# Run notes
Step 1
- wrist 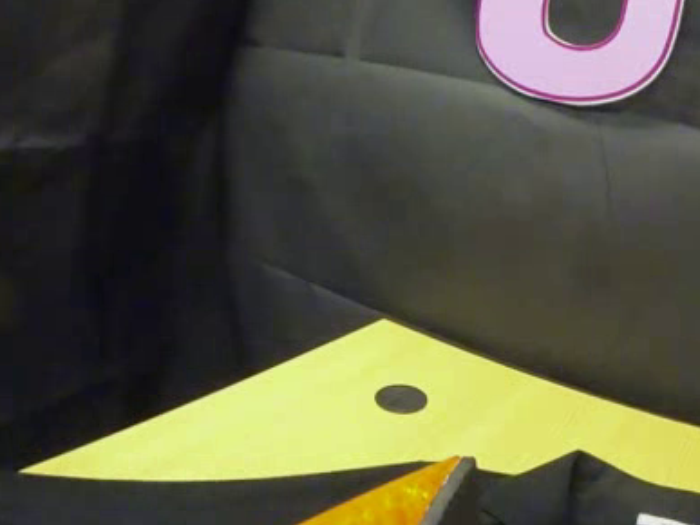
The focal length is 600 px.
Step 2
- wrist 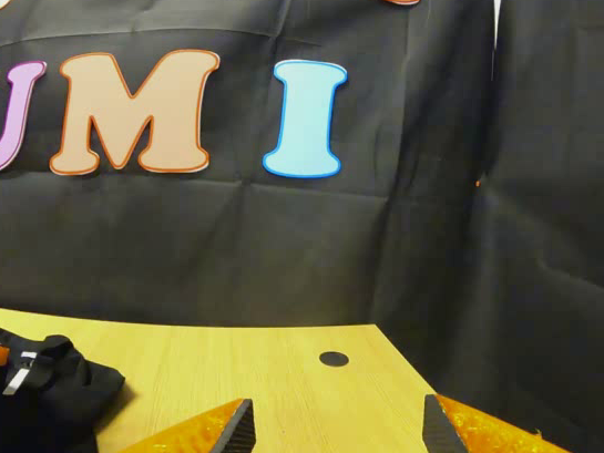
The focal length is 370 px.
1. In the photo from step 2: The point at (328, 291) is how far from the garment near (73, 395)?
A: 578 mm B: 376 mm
A
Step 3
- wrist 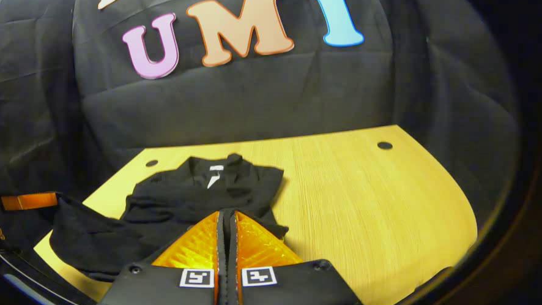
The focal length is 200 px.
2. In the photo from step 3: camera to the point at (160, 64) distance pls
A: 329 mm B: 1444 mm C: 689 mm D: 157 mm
C
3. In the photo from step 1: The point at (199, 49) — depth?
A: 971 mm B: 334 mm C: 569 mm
A
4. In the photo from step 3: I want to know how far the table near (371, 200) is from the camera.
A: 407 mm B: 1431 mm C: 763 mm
A
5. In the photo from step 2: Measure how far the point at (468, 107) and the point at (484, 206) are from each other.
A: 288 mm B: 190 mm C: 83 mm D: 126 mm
A
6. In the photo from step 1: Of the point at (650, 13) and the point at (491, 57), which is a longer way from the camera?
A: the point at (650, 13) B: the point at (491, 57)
B
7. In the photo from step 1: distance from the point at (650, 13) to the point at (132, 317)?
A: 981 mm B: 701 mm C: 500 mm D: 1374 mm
A
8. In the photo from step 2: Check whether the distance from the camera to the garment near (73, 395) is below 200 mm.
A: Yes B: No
B
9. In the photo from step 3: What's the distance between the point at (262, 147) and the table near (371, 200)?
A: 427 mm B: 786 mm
A
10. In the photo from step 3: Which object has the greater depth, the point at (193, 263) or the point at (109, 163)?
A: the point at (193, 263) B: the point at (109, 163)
B
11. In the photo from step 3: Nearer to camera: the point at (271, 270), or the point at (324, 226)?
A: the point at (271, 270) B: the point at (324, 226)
A
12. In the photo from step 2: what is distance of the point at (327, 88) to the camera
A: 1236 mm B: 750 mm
B
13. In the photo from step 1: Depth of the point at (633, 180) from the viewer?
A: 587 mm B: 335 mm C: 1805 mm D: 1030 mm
A
